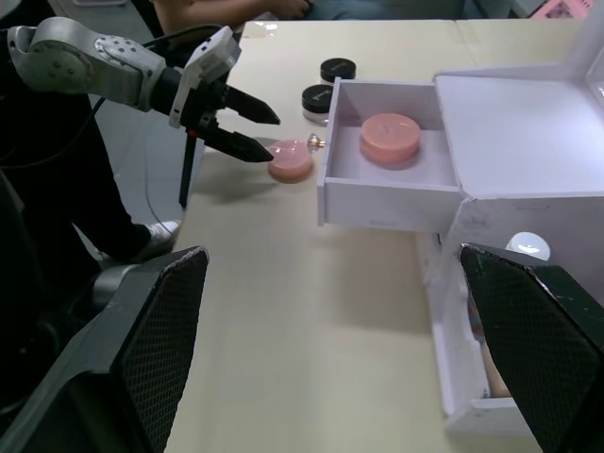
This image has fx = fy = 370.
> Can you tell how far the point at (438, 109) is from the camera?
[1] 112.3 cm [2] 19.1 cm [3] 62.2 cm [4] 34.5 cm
4
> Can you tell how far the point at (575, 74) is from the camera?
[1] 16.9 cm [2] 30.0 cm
2
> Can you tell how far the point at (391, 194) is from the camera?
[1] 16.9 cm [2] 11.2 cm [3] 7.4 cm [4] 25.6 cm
4
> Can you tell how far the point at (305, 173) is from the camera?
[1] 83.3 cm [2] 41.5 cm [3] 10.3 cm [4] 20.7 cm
2
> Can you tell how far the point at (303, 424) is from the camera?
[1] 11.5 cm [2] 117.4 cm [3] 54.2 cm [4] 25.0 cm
4
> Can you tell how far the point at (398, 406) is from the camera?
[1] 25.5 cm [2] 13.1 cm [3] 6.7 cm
1
